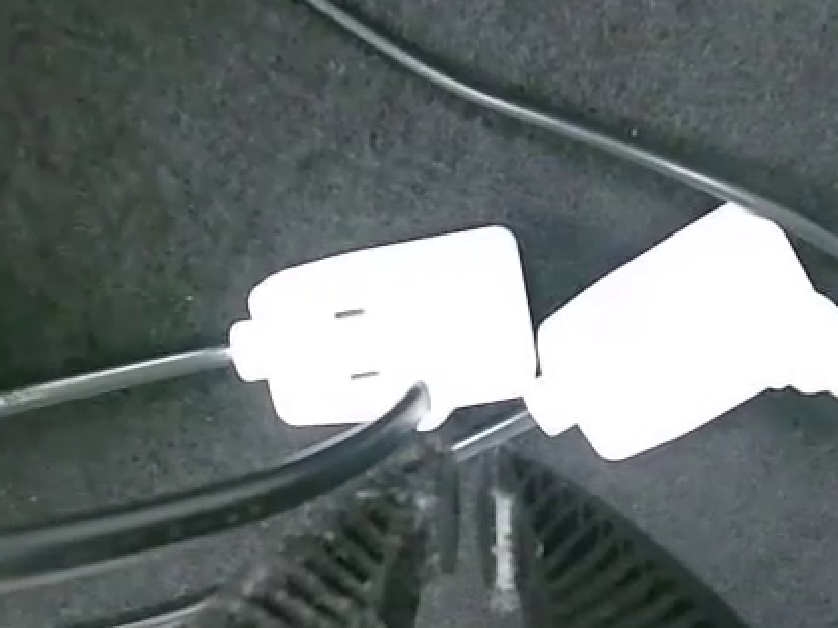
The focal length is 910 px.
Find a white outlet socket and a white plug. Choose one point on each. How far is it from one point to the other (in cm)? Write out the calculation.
White outlet socket: at (389, 351), depth ≈ 16.5 cm
White plug: at (689, 355), depth ≈ 16.1 cm
Gap in the image plane ≈ 5.4 cm
Depth gap = 16.5 - 16.1 = 0.4 cm
Straight-line distance = √(gap in the image plane² + depth gap²) = √(5.4² + 0.4²) = 5.4 cm
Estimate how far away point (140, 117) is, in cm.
16.7
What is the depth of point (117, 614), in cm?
21.1
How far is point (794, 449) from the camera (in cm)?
19.4
